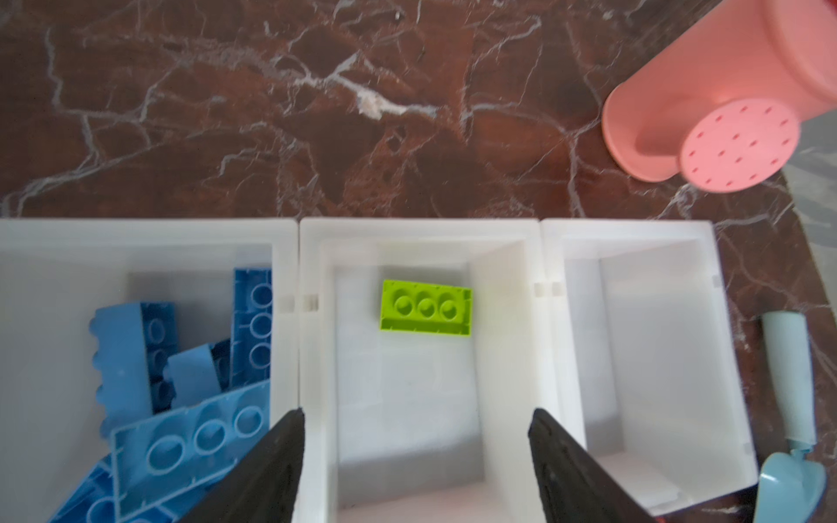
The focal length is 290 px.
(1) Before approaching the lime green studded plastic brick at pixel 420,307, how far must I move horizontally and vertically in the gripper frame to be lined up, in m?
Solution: 0.004m right, then 0.029m down
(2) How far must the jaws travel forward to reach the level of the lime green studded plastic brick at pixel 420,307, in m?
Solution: 0.104m
